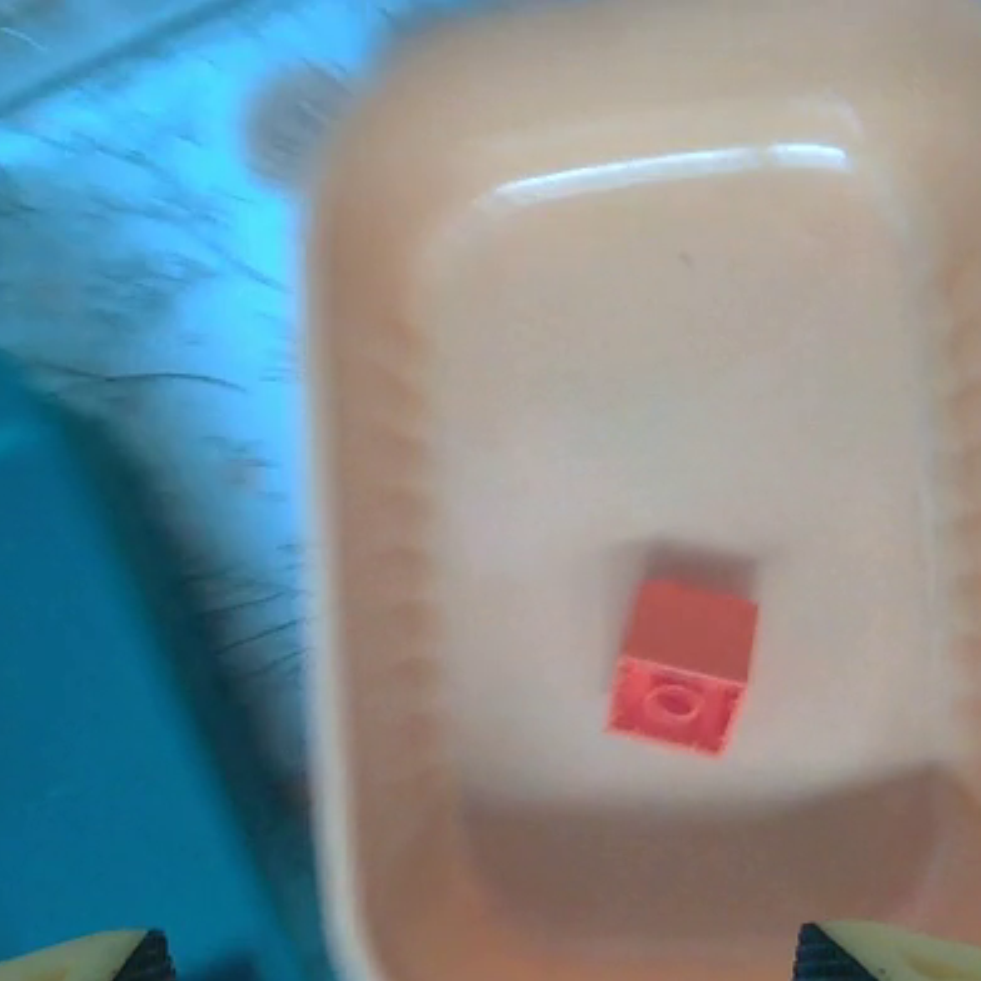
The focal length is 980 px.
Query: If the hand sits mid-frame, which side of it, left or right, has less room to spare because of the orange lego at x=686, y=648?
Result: right
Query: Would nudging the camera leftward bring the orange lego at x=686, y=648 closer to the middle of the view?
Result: no
